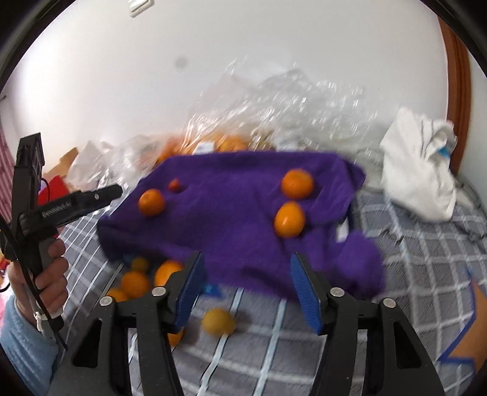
**What gripper opening do I need for the smooth egg-shaped orange fruit located at <289, 220>? Answer in a sentence.**
From the image, the width of the smooth egg-shaped orange fruit located at <289, 220> is estimated at 0.032 m.

